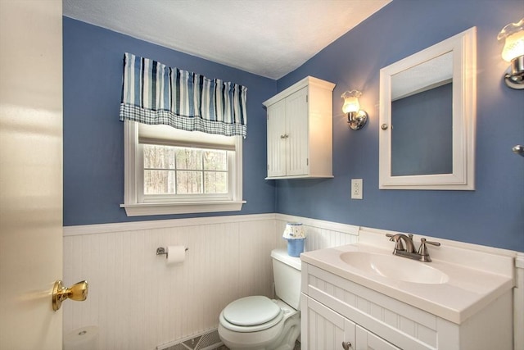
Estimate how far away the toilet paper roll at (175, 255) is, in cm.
172.3
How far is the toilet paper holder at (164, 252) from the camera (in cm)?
172.9
